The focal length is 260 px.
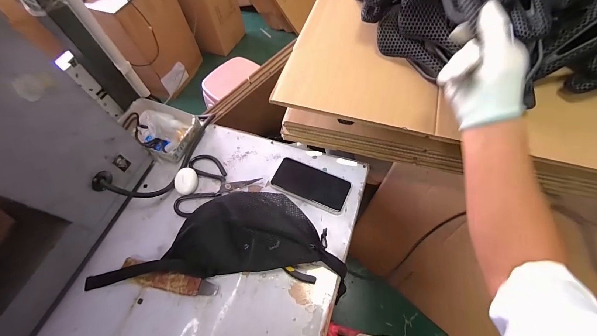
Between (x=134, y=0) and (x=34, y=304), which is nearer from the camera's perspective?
(x=34, y=304)

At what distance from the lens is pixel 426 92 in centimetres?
48.0

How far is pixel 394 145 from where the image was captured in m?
0.535

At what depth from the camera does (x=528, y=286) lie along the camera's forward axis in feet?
0.996

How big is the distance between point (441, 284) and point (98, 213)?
3.782 feet

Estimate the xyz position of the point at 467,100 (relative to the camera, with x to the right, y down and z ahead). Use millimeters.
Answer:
(226, -90, 349)

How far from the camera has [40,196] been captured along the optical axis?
399 mm

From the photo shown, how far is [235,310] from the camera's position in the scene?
45.6 cm

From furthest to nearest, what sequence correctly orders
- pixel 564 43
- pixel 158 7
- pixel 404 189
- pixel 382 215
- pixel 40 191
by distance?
pixel 158 7
pixel 382 215
pixel 404 189
pixel 564 43
pixel 40 191

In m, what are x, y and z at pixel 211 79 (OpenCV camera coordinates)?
(-0.400, -0.410, 1.203)

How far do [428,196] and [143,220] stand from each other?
84.7cm

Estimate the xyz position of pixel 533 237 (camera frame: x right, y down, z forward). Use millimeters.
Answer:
(303, 90, 336)

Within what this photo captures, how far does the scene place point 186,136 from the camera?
0.602 meters

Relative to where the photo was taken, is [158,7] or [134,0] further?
[158,7]

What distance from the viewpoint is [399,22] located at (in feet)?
1.614

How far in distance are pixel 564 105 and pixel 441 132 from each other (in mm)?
240

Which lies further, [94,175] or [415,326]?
[415,326]

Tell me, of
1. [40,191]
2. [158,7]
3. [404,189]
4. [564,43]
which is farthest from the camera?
[158,7]

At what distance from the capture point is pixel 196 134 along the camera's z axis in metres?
0.622

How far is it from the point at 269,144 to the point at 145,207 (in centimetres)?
29.8

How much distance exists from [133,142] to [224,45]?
1.589 metres

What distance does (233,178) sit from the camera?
574mm

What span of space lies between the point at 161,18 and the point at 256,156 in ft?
4.803
